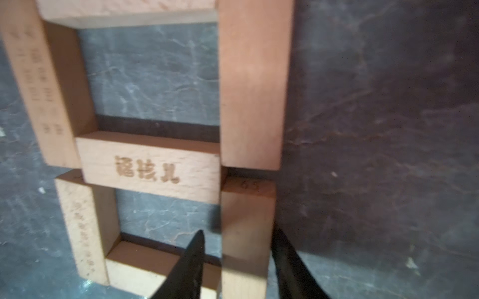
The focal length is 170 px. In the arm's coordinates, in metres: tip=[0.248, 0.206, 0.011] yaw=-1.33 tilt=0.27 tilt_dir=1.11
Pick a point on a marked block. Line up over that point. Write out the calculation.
Marked block: pixel (248, 196)
Going straight down, the gripper lands at: (238, 242)
Offset right in the image ≈ 0.006 m
Offset up in the image ≈ 0.034 m
Image right, in the arm's axes = (cos(yaw), sin(yaw)) = (cos(-1.33), sin(-1.33)) = (0.238, -0.971)
Image up, in the arm's axes = (-sin(yaw), cos(yaw)) = (0.971, 0.238)
Move = offset right * image right + offset up * image up = 0.006 * (0.238, -0.971) + 0.034 * (0.971, 0.238) = (0.034, 0.002) m
New position = tip + move = (0.248, 0.206) + (0.034, 0.002) = (0.282, 0.208) m
Distance to move = sqrt(0.034^2 + 0.002^2) = 0.034 m
Lined up before the move (within 0.02 m)? 0.034 >= 0.02, so no
